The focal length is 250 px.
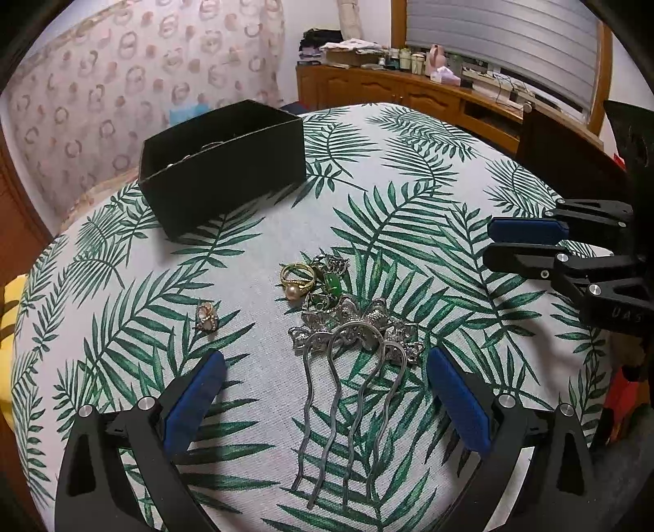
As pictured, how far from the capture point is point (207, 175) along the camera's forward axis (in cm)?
14.9

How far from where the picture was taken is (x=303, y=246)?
0.520 ft

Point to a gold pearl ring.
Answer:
(296, 280)

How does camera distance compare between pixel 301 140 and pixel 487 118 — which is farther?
pixel 487 118

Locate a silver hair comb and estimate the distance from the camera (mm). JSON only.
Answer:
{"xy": [349, 318], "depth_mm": 125}

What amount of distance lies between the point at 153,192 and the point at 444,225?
0.677ft

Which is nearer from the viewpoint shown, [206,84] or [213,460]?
[213,460]

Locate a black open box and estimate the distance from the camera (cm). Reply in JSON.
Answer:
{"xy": [221, 164], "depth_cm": 15.0}

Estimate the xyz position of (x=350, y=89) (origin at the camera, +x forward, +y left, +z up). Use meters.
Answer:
(1.365, -0.160, 1.291)

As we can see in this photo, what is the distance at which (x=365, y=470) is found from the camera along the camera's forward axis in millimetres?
83

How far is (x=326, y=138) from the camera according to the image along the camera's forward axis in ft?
0.86

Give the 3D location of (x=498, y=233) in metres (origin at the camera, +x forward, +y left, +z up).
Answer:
(0.141, -0.117, 0.031)

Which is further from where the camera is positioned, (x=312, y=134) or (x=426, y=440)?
(x=312, y=134)

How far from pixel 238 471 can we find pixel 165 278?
0.418ft

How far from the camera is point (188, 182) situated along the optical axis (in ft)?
0.47

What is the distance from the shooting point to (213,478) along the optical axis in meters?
0.08

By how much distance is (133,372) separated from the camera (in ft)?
0.35

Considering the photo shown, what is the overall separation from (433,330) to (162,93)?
2155 millimetres

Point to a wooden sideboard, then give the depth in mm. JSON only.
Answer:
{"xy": [409, 90], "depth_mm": 1049}

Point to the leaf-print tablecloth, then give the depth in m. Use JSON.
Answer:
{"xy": [409, 164], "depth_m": 0.224}

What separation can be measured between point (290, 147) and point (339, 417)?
18.1 cm

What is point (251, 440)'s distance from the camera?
0.09 meters

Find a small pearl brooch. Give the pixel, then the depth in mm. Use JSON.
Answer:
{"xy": [207, 317], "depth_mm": 122}
